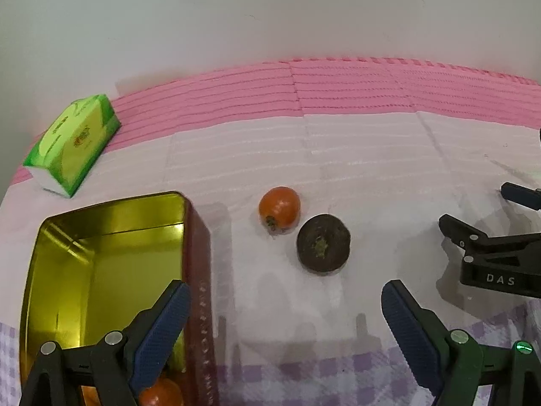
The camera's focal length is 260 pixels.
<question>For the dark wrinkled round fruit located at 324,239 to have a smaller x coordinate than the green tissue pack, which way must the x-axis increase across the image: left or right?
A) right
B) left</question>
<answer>B</answer>
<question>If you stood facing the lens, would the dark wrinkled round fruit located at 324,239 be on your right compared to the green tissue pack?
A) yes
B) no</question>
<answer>B</answer>
